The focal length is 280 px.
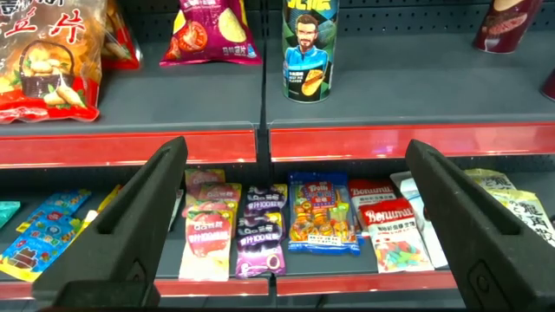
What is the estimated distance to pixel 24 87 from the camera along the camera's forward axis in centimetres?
35.9

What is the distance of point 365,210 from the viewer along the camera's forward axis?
0.702 metres

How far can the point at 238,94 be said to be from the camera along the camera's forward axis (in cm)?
39.9

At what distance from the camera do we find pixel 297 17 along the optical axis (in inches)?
12.43

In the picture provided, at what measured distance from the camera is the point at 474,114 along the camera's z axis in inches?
13.45

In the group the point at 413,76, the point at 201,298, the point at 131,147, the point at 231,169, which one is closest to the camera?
the point at 131,147

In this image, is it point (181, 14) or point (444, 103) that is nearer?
point (444, 103)

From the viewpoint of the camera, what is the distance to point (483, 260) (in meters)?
0.080

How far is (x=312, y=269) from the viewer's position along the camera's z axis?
2.070 feet

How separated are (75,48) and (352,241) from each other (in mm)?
618

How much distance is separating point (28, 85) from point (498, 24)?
0.703m

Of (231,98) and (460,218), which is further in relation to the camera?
(231,98)

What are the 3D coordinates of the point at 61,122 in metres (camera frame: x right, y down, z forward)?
(-0.279, -0.050, 0.363)

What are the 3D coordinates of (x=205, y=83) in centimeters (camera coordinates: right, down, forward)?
(-10.9, -11.7, 43.0)

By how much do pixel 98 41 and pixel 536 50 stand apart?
27.75 inches

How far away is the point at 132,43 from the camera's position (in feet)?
1.572

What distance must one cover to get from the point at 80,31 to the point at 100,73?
0.183 ft

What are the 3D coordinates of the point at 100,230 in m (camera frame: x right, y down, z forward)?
(-0.050, 0.020, 0.080)

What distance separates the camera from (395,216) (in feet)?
2.238

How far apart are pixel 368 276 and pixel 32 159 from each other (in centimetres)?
63.7

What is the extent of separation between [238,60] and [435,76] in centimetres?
31.0

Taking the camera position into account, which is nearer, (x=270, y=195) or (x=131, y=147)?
(x=131, y=147)

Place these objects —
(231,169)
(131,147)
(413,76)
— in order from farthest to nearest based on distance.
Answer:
(231,169)
(413,76)
(131,147)
